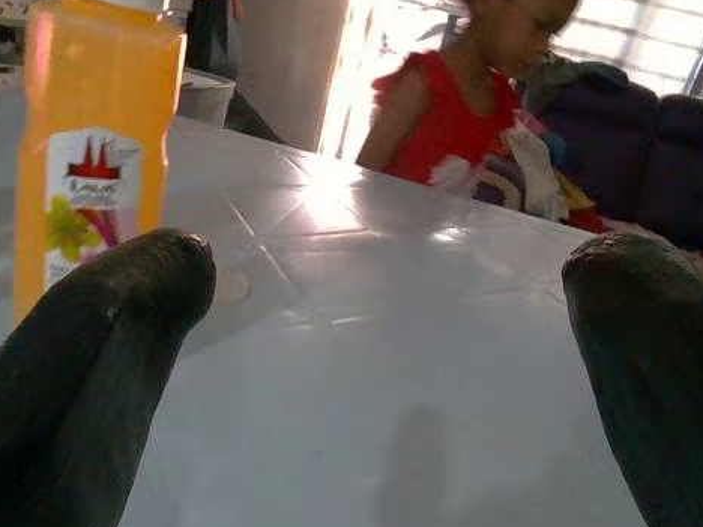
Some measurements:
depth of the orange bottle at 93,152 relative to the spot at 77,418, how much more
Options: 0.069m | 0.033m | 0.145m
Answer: 0.145m
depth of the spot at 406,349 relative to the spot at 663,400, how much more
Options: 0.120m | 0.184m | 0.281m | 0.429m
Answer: 0.281m
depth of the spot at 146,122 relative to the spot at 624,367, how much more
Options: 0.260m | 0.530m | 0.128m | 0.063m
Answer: 0.128m
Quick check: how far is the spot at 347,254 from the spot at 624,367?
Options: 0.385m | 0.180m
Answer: 0.385m
